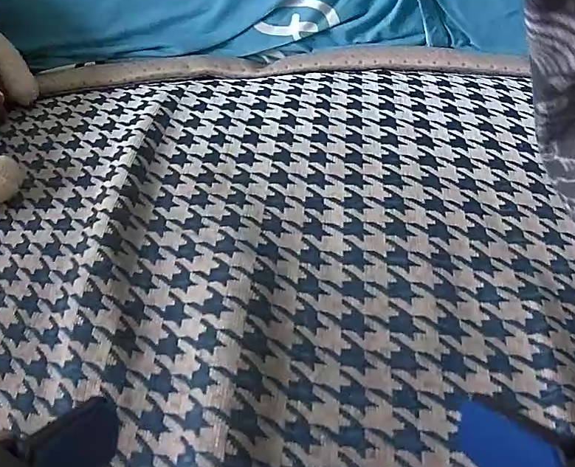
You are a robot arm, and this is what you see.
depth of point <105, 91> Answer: 0.451 m
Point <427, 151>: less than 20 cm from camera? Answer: no
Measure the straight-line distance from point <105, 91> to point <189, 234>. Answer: 0.209 m
